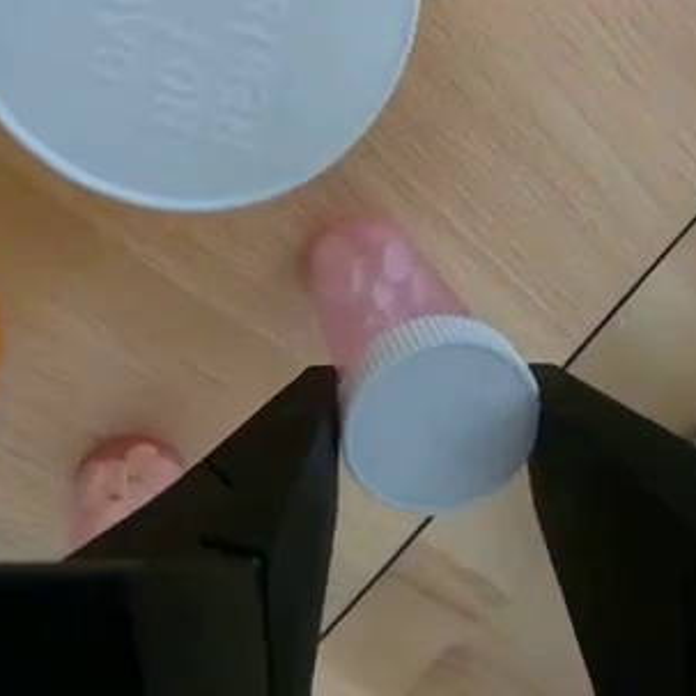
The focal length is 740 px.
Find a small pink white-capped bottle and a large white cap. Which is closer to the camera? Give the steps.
Small pink white-capped bottle: at (439, 393), depth ≈ 9.4 cm
Large white cap: at (180, 5), depth ≈ 6.7 cm
Comparison: 6.7 < 9.4
Answer: large white cap
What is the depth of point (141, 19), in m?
0.067
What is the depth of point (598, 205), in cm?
17.0
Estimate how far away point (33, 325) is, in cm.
13.8
